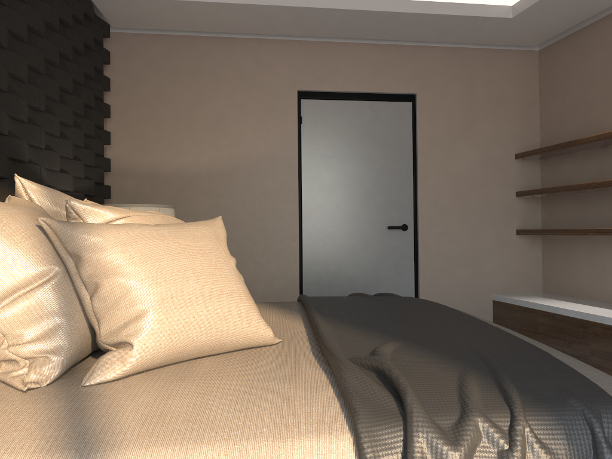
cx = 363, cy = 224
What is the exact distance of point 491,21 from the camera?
3.95 m

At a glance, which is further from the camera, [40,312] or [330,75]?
[330,75]

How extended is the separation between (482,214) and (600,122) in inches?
46.0

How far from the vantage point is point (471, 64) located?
4.50 meters

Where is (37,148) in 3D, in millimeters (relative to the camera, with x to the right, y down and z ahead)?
(-1715, -398, 2762)

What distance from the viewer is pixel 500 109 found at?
4.54 m

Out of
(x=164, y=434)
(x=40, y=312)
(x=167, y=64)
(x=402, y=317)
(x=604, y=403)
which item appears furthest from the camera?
(x=167, y=64)

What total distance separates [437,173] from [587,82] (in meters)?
1.34

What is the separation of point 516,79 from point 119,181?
3386 millimetres

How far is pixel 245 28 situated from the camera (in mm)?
4027

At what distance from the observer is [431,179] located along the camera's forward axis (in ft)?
14.5

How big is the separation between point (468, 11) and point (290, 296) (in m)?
2.56

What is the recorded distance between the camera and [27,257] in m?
1.23

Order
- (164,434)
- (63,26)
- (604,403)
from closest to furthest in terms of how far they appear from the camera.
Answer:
(164,434) < (604,403) < (63,26)

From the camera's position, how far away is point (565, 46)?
4.27 meters

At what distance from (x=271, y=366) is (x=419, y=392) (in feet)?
1.25

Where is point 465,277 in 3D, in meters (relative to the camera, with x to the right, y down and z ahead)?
(0.86, 0.45, 4.47)

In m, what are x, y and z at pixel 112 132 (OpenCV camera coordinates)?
(-1.94, -0.71, 4.05)

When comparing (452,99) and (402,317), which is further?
(452,99)

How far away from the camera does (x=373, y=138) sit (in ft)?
14.5

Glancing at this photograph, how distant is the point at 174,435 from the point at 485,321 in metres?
1.35

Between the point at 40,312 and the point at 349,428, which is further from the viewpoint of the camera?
the point at 40,312

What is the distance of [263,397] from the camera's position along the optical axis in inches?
43.0
